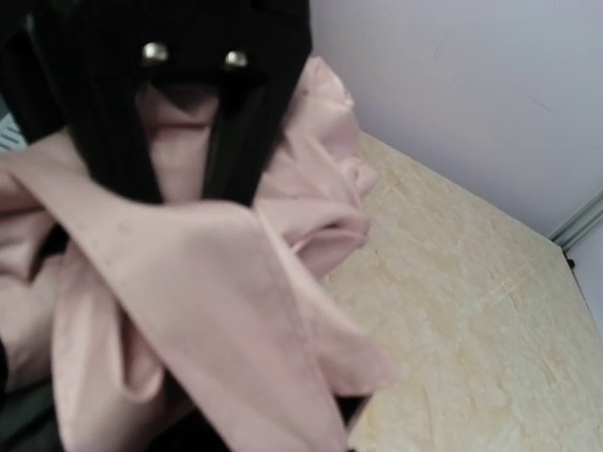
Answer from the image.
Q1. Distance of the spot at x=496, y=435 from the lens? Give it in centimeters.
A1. around 41.6 cm

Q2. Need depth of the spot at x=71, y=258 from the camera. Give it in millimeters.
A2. around 81 mm

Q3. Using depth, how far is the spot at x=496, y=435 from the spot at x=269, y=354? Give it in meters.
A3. around 0.425 m

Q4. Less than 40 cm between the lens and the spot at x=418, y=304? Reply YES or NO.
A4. NO

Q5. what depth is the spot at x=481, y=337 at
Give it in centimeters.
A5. around 51.1 cm

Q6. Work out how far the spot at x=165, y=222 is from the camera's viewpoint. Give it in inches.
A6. around 3.0 in

